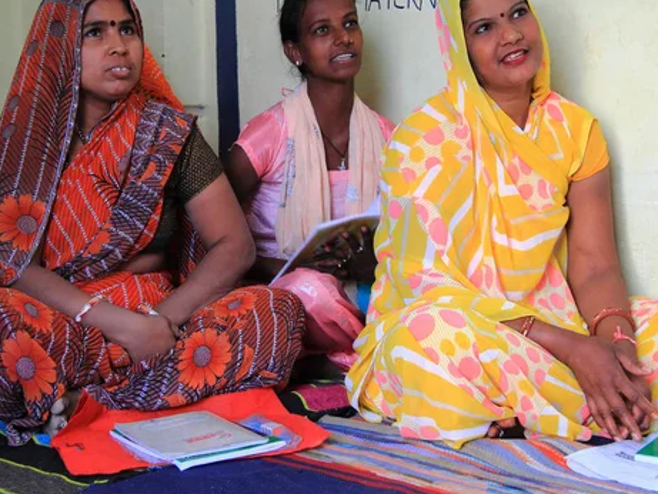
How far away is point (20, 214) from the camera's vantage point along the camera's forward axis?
315 cm

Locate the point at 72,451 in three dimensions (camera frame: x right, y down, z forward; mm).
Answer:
(-638, 508, 2715)

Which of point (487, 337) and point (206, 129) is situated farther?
point (206, 129)

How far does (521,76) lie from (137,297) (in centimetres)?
130

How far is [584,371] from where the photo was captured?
274cm

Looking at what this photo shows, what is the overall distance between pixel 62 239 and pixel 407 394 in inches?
44.8

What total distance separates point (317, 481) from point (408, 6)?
2.04 metres

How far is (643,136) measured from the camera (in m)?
3.27

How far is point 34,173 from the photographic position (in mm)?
3157

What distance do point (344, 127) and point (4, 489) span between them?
194cm

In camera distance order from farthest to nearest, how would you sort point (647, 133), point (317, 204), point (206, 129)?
point (206, 129)
point (317, 204)
point (647, 133)

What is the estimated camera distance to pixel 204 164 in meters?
3.34

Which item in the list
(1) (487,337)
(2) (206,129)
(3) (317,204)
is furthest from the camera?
(2) (206,129)

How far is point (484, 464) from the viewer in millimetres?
2613

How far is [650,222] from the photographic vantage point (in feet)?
10.8

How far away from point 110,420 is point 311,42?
160 centimetres

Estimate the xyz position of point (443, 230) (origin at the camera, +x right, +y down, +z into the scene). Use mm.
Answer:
(309, -44, 2953)

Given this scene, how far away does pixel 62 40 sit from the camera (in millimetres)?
3222

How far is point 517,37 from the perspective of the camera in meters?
3.05

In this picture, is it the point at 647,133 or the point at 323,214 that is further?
the point at 323,214

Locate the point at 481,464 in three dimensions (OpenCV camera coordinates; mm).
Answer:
(365, 520, 2613)

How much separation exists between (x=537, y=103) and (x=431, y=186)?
18.0 inches
